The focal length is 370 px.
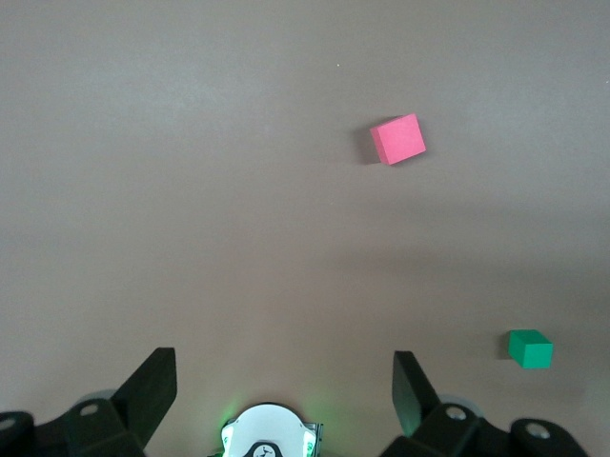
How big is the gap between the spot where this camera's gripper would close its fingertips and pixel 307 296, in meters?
0.514

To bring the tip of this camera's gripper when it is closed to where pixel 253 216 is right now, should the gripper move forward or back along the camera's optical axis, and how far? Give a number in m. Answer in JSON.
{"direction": "forward", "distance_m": 0.474}

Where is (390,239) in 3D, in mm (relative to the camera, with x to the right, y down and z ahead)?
(145, 12, 651)

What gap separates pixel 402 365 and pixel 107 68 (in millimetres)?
643

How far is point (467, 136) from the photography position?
0.609 meters

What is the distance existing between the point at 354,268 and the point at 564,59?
0.477 meters

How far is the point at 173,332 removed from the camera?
0.690 meters

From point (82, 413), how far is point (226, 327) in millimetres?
608

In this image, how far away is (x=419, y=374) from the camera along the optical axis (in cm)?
13.0

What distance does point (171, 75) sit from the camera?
0.582 m

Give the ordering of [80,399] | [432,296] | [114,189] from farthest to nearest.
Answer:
[80,399] > [432,296] > [114,189]

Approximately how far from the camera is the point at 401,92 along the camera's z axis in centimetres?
59.1

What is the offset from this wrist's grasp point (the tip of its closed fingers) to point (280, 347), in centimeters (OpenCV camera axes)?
(-4.1, 15.7, 53.6)

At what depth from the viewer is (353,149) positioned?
2.010 feet

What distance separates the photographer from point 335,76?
584 mm

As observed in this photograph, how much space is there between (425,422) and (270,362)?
2.107 feet

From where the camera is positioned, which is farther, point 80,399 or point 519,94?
point 80,399

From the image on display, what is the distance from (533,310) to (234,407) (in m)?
0.603

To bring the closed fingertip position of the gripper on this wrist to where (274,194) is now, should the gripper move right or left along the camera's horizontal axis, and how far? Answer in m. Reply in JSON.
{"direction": "left", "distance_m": 0.046}

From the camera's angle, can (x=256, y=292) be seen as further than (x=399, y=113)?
Yes

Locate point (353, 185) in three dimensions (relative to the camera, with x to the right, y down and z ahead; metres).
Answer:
(0.076, -0.080, 0.627)

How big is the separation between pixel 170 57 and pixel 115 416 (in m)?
0.598

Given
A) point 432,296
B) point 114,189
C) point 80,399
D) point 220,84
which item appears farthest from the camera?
point 80,399

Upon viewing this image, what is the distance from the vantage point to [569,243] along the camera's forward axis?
0.655 metres

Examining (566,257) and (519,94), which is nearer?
(519,94)

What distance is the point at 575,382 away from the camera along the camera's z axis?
2.376 ft

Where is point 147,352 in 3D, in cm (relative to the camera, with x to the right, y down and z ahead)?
(-30.6, 22.9, 70.0)
